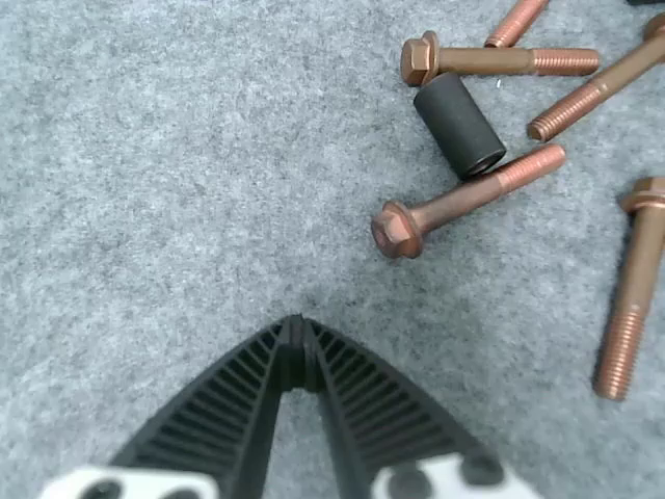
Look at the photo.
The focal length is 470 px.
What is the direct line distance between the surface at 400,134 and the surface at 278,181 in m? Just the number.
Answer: 0.048
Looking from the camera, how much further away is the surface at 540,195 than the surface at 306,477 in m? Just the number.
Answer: 0.028
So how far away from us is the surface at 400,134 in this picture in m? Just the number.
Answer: 0.174
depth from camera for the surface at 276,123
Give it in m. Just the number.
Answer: 0.174
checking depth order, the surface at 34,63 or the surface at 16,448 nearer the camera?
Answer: surface at 16,448
